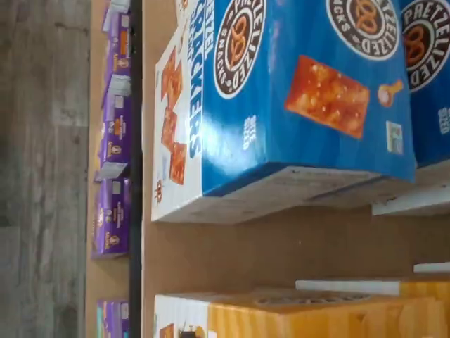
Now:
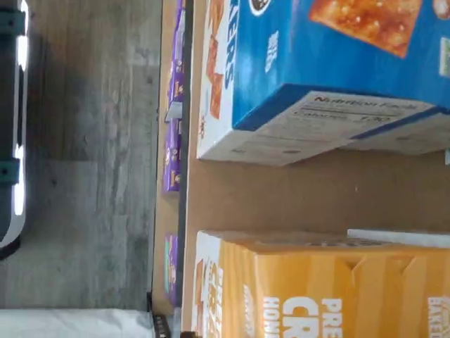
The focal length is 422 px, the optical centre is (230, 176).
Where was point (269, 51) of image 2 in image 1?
[246, 131]
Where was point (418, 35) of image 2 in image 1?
[368, 120]
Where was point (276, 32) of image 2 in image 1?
[253, 117]
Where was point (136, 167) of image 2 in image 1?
[62, 230]
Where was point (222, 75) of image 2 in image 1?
[185, 145]
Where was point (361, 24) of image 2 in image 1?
[326, 113]
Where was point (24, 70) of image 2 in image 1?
out of view
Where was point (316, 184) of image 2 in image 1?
[265, 240]
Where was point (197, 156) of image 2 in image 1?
[152, 219]
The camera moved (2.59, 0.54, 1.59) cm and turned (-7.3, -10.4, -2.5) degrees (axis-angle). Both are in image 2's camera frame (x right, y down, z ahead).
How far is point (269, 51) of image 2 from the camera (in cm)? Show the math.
Match in image 1: (246, 131)
Lens distortion: small
Without the rotation = (246, 131) rotated by (7.3, 10.4, 2.5) degrees = (329, 76)
Disparity in x = 329 - 269 = 60 px
Pixels from centre = 329 - 230 = 99 px
Depth = (focal length × move right - pixels from centre × move ahead) / disparity = (422 × 2.59 - 99 × 1.59) / 60 = (1092.98 - 157.41) / 60 = 935.57 / 60 = 15.6 cm
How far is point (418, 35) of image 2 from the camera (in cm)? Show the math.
Match in image 1: (368, 120)
Lens distortion: small
Without the rotation = (368, 120) rotated by (7.3, 10.4, 2.5) degrees = (468, 65)
Disparity in x = 468 - 418 = 50 px
Pixels from centre = 468 - 230 = 238 px
Depth = (focal length × move right - pixels from centre × move ahead) / disparity = (422 × 2.59 - 238 × 1.59) / 50 = (1092.98 - 378.42) / 50 = 714.56 / 50 = 14.3 cm
